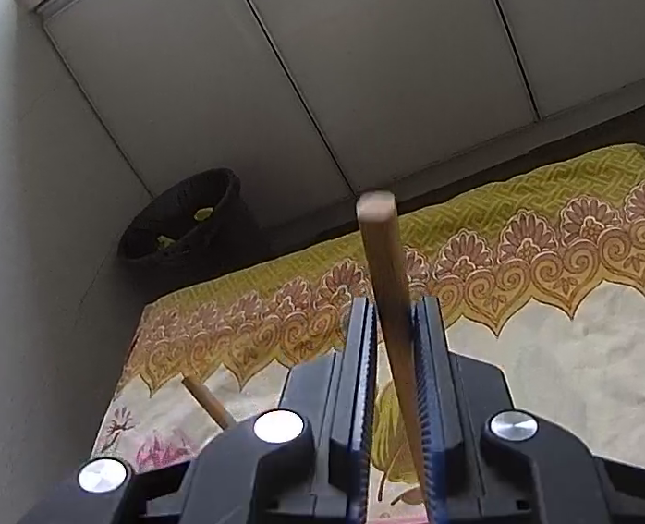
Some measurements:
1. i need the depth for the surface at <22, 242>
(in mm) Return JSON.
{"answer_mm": 817}
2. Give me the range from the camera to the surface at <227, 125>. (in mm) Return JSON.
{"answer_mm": 1083}
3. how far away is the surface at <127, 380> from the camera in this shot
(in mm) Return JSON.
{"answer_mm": 621}
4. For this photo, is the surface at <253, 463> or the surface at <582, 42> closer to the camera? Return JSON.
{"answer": "surface at <253, 463>"}
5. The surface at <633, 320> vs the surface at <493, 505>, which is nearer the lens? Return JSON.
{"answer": "surface at <493, 505>"}
